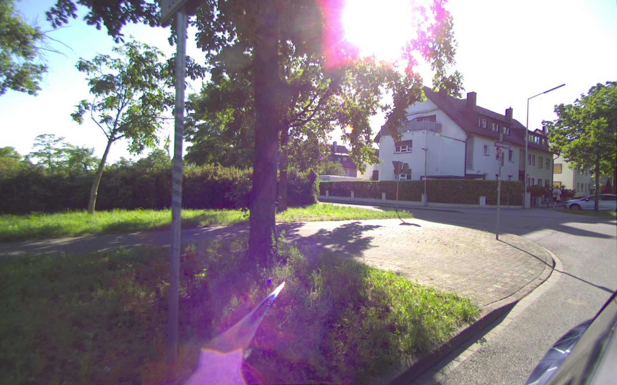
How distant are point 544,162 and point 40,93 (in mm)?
50926

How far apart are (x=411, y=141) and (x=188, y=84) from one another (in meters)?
31.5

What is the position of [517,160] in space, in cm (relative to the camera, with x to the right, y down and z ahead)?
(2404, -306, 3604)

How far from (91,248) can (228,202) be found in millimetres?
13216

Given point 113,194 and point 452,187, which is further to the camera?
point 452,187

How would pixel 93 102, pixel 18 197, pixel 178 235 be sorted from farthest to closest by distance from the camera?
pixel 18 197 > pixel 93 102 > pixel 178 235

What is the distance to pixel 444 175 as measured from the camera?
1181 inches

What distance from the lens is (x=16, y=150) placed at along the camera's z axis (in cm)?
7507

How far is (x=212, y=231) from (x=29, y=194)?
11576mm

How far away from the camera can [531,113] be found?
2472 cm

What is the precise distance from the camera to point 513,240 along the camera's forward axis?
878 centimetres

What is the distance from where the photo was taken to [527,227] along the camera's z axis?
12.4 metres

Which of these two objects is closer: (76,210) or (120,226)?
(120,226)

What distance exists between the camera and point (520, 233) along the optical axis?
33.3 ft

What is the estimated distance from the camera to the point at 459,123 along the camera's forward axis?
98.2 feet

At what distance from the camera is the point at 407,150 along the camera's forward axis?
3145 centimetres

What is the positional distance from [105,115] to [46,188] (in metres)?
6.00

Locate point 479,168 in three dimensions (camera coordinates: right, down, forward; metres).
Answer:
(16.89, -1.84, 30.80)

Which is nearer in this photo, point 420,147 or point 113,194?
point 113,194

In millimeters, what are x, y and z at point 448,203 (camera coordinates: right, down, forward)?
(11327, 1126, 25031)

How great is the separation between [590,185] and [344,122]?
6189cm

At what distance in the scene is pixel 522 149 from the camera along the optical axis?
1450 inches

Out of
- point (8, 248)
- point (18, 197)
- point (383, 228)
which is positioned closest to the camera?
point (8, 248)
